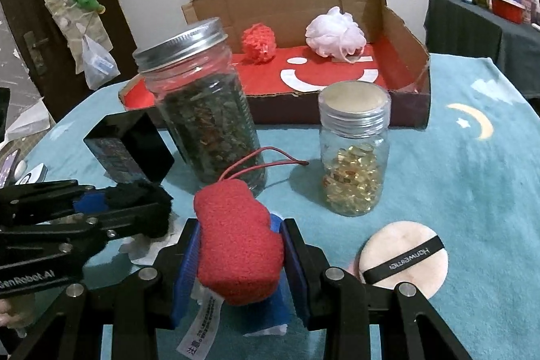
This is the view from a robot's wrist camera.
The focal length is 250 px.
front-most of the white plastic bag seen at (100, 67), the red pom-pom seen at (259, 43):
red pom-pom
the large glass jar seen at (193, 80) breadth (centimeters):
5.1
